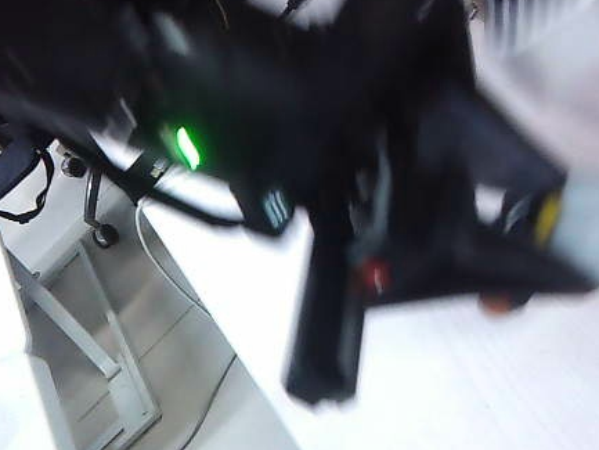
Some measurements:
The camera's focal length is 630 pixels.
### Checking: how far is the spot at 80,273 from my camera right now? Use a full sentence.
From the viewpoint of this photo, the spot at 80,273 is 1.870 meters away.

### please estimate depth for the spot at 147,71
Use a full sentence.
The camera is separated from the spot at 147,71 by 0.158 meters.

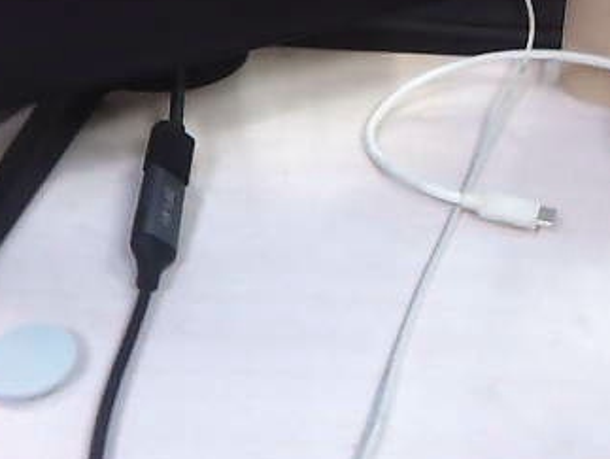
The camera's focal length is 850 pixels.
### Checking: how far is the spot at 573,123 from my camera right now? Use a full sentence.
From the viewpoint of this photo, the spot at 573,123 is 0.428 meters away.

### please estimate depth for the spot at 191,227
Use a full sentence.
The camera is separated from the spot at 191,227 by 0.359 meters.

